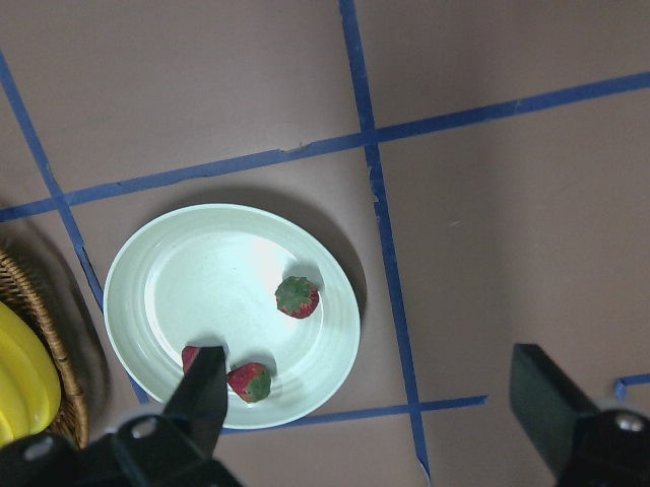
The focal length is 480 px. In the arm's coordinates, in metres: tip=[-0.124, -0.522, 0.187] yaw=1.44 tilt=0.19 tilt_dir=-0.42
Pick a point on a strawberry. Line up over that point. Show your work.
Strawberry: pixel (297, 294)
Spot straight below the gripper: (368, 193)
Error right in the picture ≈ -0.050 m
Error up in the picture ≈ -0.066 m
Picture right, in the arm's axes = (cos(yaw), sin(yaw)) = (cos(1.44), sin(1.44)) = (0.130, 0.991)
Picture up, in the arm's axes = (-sin(yaw), cos(yaw)) = (-0.991, 0.130)
Move = error right × picture right + error up × picture up = -0.050 × (0.130, 0.991) + (-0.066) × (-0.991, 0.130) = (0.059, -0.058) m
Target = tip + move = (-0.124, -0.522) + (0.059, -0.058) = (-0.065, -0.580) m
Distance to move = √(0.059² + (-0.058)²) = 0.083 m
Already lined up (within 0.02 m)? 0.083 ≥ 0.02, so no
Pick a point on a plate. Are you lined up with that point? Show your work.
Plate: pixel (195, 278)
Spot straight below the gripper: (368, 193)
Error right in the picture ≈ -0.133 m
Error up in the picture ≈ -0.065 m
Picture right, in the arm's axes = (cos(yaw), sin(yaw)) = (cos(1.44), sin(1.44)) = (0.130, 0.991)
Picture up, in the arm's axes = (-sin(yaw), cos(yaw)) = (-0.991, 0.130)
Move = error right × picture right + error up × picture up = -0.133 × (0.130, 0.991) + (-0.065) × (-0.991, 0.130) = (0.047, -0.140) m
Target = tip + move = (-0.124, -0.522) + (0.047, -0.140) = (-0.077, -0.662) m
Distance to move = √(0.047² + (-0.140)²) = 0.148 m
Lined up (within 0.02 m)? 0.148 ≥ 0.02, so no
